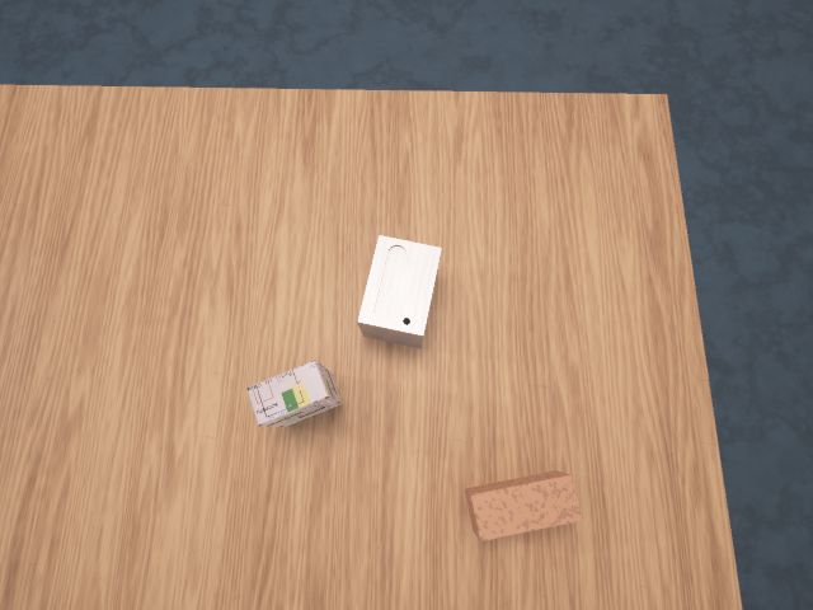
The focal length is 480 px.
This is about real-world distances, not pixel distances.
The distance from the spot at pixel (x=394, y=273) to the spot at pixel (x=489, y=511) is 19.3 cm.
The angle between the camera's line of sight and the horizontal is 75°.
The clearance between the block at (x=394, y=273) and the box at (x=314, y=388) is 4.2 cm.
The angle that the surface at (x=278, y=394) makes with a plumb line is 90°.
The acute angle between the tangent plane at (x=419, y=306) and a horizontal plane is 0°.
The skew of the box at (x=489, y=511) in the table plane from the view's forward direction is 79°.
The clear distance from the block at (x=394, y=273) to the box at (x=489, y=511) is 12.1 cm.
